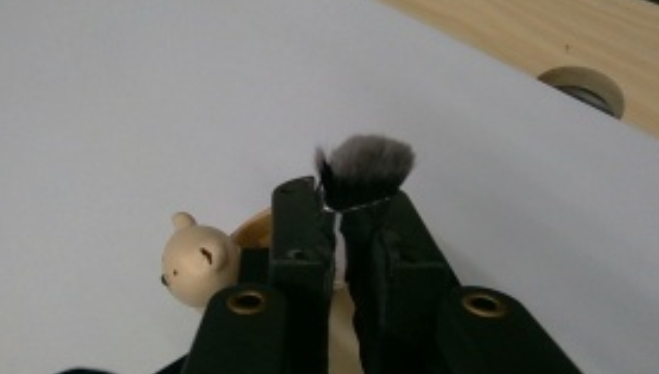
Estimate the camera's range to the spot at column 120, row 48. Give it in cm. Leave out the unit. 36.0
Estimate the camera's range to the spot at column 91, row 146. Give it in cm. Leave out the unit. 32.4
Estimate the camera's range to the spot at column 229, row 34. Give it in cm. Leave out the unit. 34.5
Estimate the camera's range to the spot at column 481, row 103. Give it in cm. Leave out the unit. 28.7
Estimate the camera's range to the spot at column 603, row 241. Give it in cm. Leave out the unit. 24.3
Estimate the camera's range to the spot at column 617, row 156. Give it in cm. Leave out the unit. 26.0
